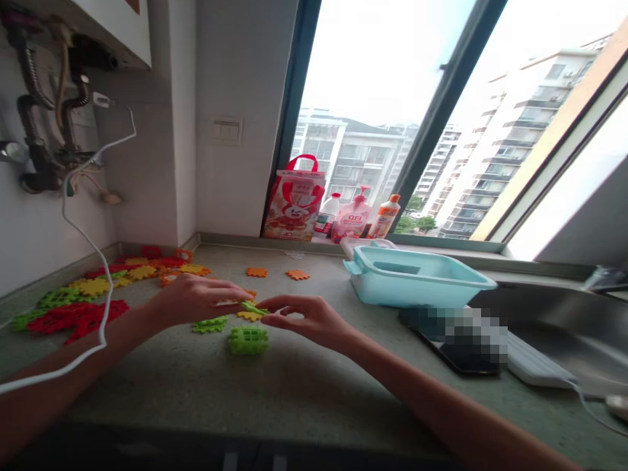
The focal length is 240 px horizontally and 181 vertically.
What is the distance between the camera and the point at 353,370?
355 mm

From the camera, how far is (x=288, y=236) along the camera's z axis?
0.798 meters

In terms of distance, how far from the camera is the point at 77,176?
354 mm

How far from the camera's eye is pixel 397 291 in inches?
20.94

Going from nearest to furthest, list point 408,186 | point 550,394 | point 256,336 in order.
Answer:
point 256,336 → point 550,394 → point 408,186

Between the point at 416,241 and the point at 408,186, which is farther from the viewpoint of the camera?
the point at 416,241

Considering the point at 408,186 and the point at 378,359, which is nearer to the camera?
the point at 378,359

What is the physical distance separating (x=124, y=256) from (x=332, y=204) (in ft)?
2.362

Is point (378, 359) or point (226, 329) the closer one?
point (378, 359)

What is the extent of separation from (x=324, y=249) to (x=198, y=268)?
17.95 inches

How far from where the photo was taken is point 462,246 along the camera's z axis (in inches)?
44.50

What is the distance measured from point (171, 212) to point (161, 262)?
6.87 inches

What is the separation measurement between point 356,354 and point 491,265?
2.874 ft

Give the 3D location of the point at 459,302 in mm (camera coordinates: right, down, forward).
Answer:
(284, 185, 568)

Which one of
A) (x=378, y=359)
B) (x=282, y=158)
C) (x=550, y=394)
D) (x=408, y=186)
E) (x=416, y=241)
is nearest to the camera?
(x=378, y=359)

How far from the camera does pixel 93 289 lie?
0.361 m

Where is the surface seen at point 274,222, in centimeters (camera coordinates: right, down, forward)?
(-13.4, -5.6, 76.0)

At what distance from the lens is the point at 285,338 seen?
15.07 inches

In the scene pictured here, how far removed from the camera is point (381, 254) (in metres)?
0.662

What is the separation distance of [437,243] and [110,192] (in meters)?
1.201

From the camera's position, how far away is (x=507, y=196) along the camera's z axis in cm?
115.4

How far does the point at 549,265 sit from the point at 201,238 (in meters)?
1.190

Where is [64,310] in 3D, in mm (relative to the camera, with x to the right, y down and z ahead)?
(-414, 165, 292)
